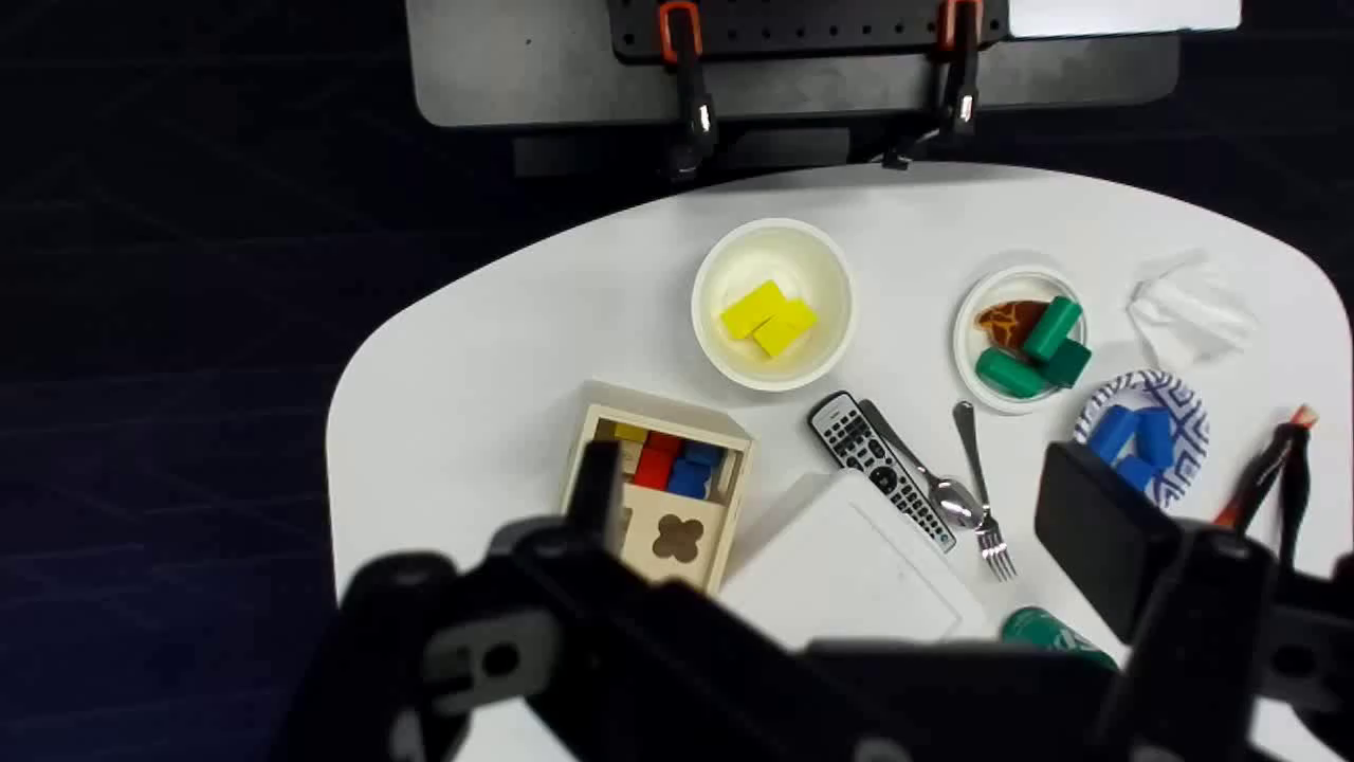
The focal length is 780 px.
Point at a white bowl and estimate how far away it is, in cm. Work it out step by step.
Pixel: (813, 266)
Edge pixels: (772, 219), (772, 392)
Size in the image = 392 − 219 = 173 px
True size ≈ 15.5 cm
Distance from the camera = focal length × true size / size in the image = 780 × 15.5 / 173 = 69.9 cm
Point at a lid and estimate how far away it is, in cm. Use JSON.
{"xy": [643, 546], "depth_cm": 66.4}
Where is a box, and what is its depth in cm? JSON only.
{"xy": [678, 409], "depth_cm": 70.6}
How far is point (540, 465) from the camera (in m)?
0.724
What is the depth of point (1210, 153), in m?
1.572
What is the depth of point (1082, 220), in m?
0.767
